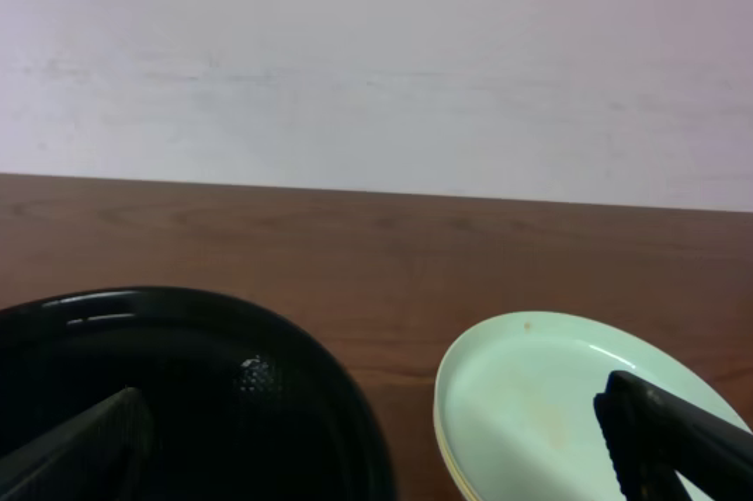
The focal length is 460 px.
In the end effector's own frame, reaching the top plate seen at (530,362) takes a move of 12 centimetres right, 14 centimetres down and 20 centimetres forward.
